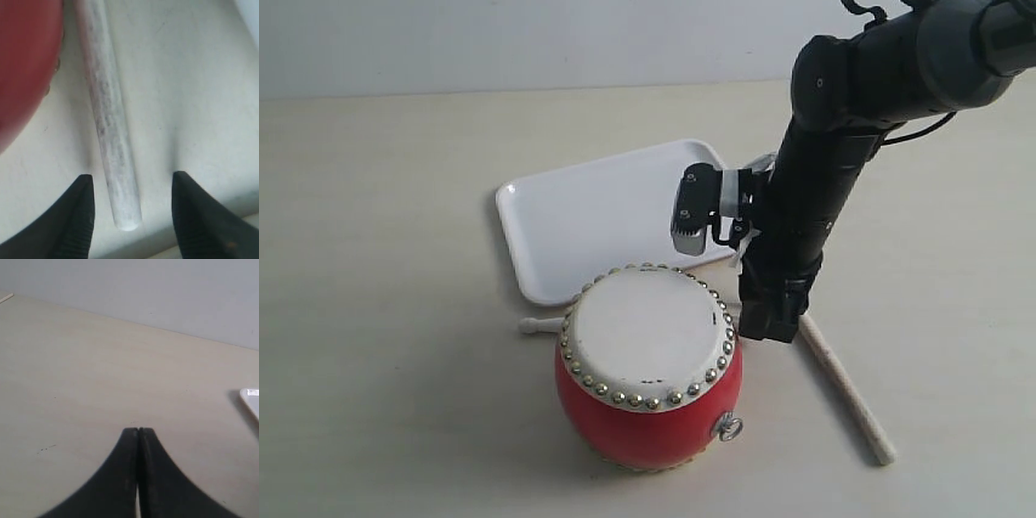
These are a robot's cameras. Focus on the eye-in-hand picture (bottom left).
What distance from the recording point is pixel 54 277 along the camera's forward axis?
63.4 centimetres

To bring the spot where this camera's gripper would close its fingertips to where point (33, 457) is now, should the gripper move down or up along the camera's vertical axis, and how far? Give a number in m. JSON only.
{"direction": "down", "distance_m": 0.053}

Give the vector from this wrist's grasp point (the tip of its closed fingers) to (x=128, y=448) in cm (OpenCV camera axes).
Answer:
(-0.6, -0.5, -2.5)

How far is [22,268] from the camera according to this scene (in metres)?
0.634

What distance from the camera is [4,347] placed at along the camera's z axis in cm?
48.2

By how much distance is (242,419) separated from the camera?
0.432m

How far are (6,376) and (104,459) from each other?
0.692 ft

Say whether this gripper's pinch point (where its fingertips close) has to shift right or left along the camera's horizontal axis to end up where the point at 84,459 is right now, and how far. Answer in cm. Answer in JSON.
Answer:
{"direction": "left", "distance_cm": 6.0}

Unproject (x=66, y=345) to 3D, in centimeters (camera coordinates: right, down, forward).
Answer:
(-12.4, -8.5, 52.6)

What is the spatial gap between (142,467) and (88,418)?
291mm

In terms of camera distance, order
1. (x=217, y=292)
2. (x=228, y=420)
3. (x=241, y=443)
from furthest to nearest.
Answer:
1. (x=217, y=292)
2. (x=228, y=420)
3. (x=241, y=443)

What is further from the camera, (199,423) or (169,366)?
(169,366)

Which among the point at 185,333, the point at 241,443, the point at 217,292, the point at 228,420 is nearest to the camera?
the point at 241,443

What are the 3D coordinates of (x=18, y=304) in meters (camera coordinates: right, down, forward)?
(-0.264, -0.200, 0.637)

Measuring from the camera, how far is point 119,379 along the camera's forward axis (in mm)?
464

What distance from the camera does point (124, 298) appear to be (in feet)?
2.088

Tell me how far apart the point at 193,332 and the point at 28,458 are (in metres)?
0.497

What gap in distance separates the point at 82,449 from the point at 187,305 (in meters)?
0.442

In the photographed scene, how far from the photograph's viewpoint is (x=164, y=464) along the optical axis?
0.086 meters

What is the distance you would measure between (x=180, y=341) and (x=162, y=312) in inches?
3.39

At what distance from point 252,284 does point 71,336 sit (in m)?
0.408

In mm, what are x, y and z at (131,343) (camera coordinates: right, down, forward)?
(3, -100, 580)

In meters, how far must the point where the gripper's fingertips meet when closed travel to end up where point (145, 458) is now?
0.031

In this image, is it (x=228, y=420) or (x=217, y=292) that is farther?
(x=217, y=292)

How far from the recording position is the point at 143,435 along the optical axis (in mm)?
107

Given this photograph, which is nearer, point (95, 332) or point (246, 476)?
point (246, 476)

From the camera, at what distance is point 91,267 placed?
1.985ft
